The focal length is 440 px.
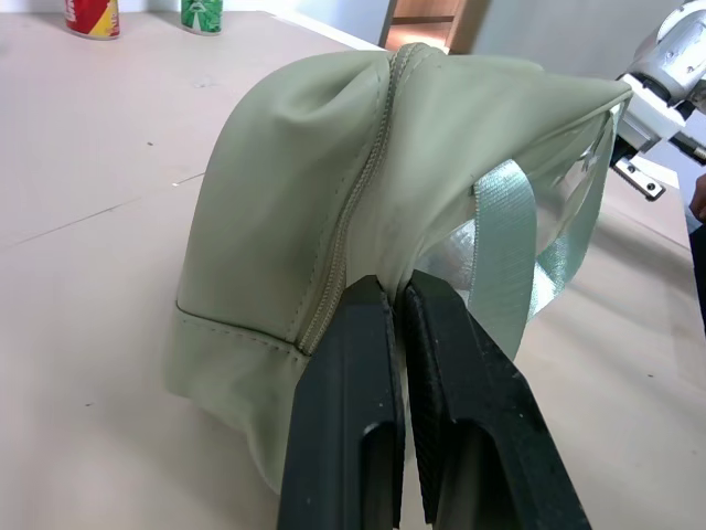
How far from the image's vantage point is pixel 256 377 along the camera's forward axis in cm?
13.7

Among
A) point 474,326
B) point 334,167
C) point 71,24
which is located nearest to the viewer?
point 474,326

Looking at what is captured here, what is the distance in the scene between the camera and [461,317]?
0.074 meters

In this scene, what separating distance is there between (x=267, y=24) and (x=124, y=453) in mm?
756

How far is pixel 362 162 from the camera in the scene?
111mm

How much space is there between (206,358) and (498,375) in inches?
4.12

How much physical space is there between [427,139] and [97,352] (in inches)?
7.04

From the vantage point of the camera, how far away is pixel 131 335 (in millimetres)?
209

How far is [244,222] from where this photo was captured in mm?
123

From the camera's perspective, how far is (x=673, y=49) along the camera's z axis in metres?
0.317

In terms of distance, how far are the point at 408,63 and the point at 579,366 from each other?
0.235m

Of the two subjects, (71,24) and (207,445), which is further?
(71,24)

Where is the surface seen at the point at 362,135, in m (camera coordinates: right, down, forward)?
(0.003, -0.033, 0.109)

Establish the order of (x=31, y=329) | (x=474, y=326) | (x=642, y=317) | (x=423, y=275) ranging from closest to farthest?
(x=474, y=326) → (x=423, y=275) → (x=31, y=329) → (x=642, y=317)

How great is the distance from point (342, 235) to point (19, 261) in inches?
8.06

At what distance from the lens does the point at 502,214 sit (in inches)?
4.41

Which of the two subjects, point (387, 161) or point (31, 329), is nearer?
point (387, 161)

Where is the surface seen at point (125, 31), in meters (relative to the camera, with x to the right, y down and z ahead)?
(-0.280, -0.292, 0.529)

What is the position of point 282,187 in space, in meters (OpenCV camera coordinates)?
(-0.019, -0.022, 0.118)

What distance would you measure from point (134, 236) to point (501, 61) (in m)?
0.227

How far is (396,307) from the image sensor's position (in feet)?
0.299

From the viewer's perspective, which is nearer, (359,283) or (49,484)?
(359,283)

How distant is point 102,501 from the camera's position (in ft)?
0.502
